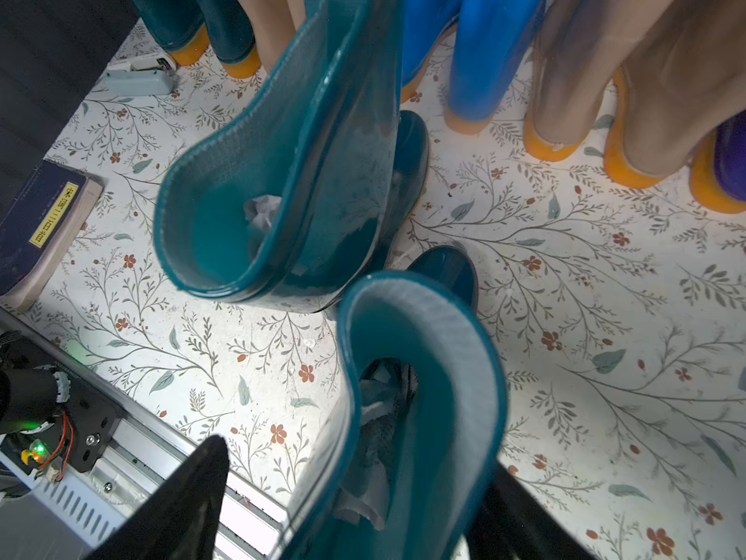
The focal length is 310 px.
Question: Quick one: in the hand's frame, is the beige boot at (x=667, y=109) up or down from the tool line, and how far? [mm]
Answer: Up by 85 mm.

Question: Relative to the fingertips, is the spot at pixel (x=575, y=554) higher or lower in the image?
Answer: Lower.

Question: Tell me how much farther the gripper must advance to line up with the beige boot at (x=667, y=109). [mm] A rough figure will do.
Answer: ~242 mm.

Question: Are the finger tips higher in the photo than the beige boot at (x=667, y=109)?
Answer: No.

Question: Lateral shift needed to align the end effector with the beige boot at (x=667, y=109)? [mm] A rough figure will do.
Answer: Right by 278 mm.

